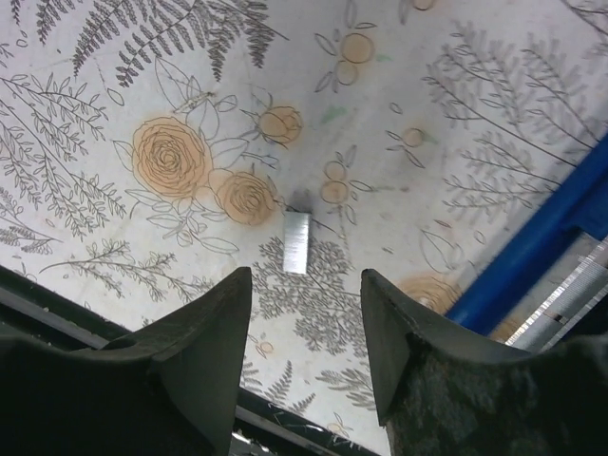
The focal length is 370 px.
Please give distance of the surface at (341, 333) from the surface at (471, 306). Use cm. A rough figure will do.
7

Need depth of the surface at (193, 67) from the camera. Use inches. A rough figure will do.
6

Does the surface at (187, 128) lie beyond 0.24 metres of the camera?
no

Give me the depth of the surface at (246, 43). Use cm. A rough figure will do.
15

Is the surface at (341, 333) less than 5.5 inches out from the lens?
no

